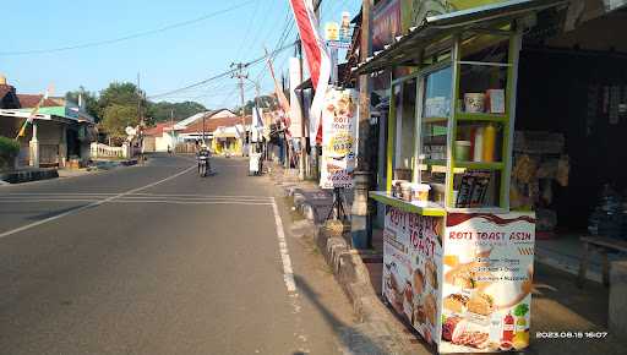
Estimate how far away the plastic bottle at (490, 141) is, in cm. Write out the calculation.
Edge pixels: (489, 124), (488, 162)
Real span: about 31.9 cm
Span in the image = sqrt((489 - 488)^2 + (162 - 124)^2) = 38 px
Focal length: about 520 px
Distance = focal length * real span / span in the image = 520 * 31.9 / 38 = 436.5 cm
